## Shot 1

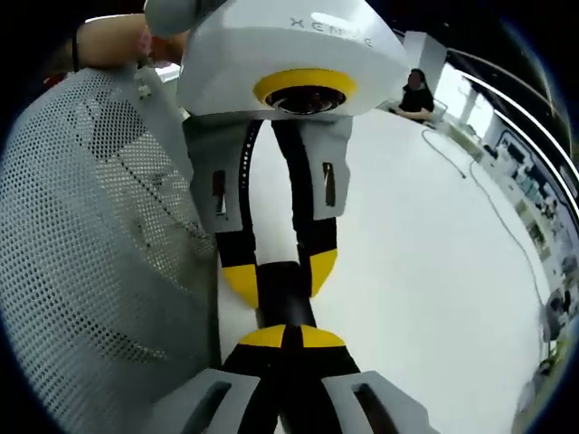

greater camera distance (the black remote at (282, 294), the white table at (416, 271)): The white table
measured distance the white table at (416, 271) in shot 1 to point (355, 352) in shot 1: 0.11 meters
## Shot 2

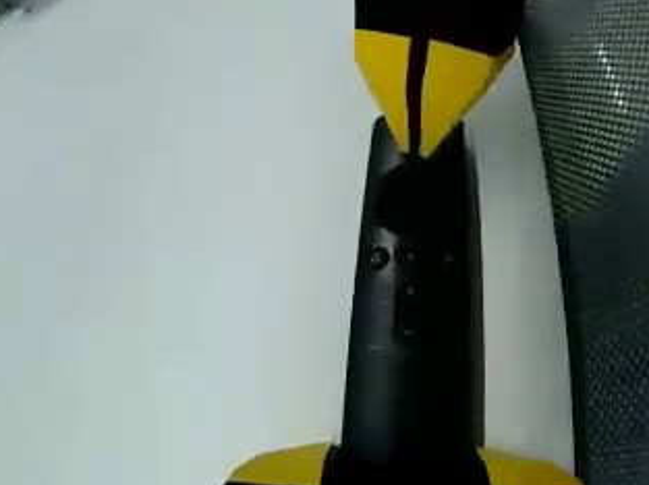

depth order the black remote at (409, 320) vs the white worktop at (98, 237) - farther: The white worktop
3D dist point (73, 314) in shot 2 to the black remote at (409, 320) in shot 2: 0.14 meters
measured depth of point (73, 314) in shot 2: 0.17 meters
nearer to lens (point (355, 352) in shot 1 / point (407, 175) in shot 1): Point (355, 352) in shot 1
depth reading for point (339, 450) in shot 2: 0.12 meters
